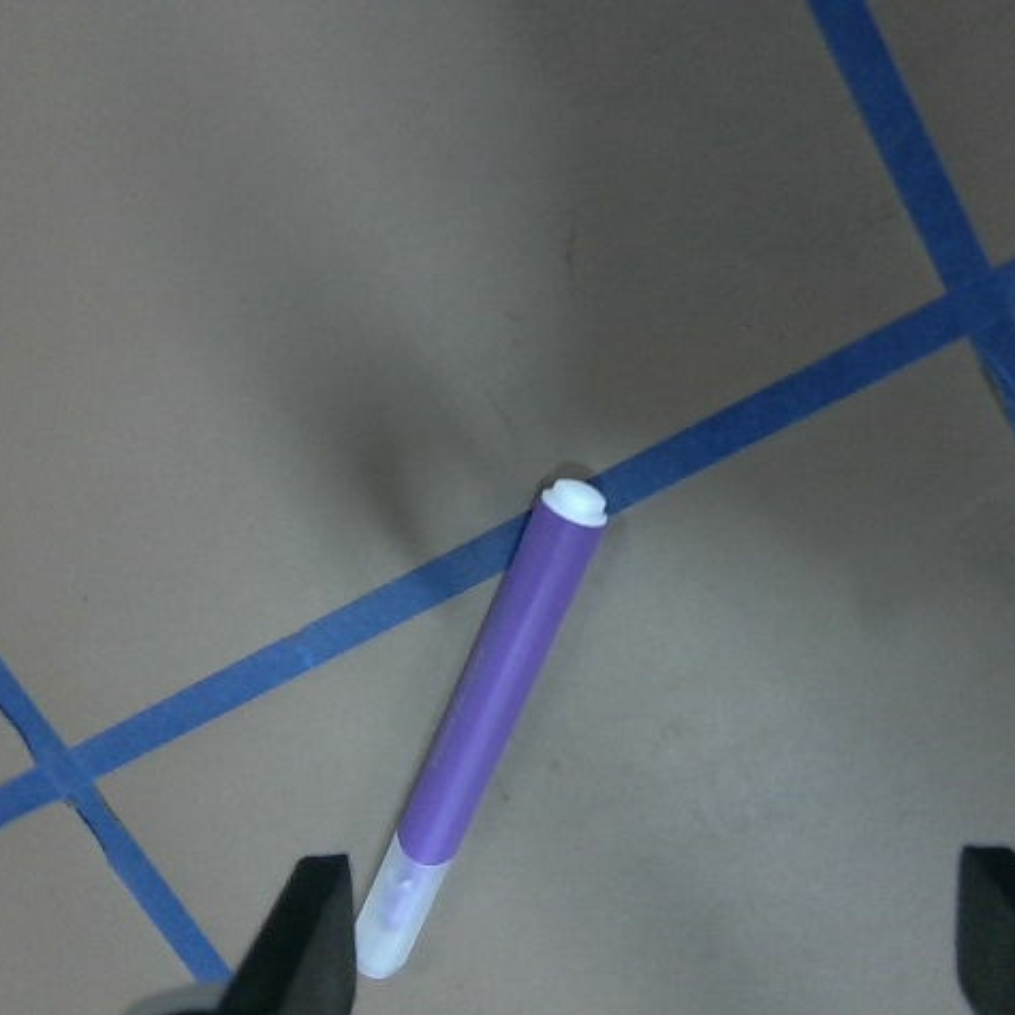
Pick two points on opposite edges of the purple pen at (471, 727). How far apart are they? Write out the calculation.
Real span ≈ 1.5 cm
Edges: (445, 716), (506, 742)
Span in the image = √((506 − 445)² + (742 − 716)²) = 66 px
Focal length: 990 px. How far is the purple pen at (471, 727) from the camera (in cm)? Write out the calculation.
Distance = focal length × real span / span in the image = 990 × 1.5 / 66 = 22.5 cm
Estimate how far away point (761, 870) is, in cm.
24.4
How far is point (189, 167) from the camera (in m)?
0.206
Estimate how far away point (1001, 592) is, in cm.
22.3
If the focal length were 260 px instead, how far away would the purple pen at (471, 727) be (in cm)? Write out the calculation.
Distance = focal length × real span / span in the image = 260 × 1.5 / 66 = 5.9 cm
